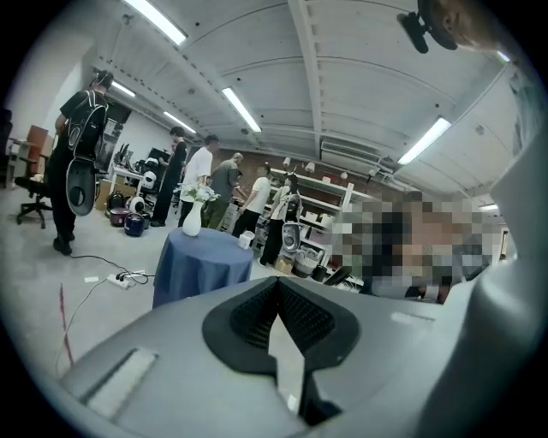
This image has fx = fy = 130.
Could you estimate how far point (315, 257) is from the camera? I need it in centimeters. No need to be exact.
217
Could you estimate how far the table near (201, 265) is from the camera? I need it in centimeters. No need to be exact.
47
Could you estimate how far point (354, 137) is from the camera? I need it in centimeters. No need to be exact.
204
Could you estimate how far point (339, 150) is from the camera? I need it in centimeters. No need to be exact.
232
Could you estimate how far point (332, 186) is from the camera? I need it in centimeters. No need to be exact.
244
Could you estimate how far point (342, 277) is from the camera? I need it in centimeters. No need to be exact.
99
